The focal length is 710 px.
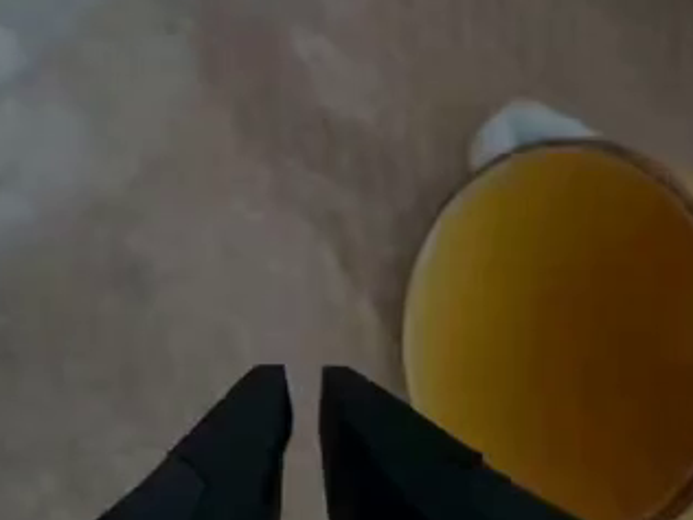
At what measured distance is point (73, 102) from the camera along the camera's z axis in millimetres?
158

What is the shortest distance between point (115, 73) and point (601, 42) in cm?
14.9

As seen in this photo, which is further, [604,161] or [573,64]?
[573,64]

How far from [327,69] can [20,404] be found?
0.371 ft

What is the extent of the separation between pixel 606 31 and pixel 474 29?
48mm

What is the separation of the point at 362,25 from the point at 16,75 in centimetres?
9.1

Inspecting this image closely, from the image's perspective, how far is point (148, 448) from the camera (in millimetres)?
157

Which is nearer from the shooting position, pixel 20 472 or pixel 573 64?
pixel 20 472

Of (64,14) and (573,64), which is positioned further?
(573,64)

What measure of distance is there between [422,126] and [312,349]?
2.70 inches

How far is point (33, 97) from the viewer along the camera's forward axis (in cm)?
15.4

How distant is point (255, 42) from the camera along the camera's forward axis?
0.18 m

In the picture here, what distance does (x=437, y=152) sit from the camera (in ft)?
0.66

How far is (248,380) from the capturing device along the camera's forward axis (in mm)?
96

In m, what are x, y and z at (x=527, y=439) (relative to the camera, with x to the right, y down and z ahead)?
(0.039, 0.040, 0.165)

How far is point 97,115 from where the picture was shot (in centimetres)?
16.0

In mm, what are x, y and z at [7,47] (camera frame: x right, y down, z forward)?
(-77, -49, 153)

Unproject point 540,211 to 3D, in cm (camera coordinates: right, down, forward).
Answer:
(4.1, -1.0, 16.2)

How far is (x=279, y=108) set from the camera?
0.18 metres

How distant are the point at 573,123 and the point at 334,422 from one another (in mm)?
156

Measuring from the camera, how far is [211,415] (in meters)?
0.08
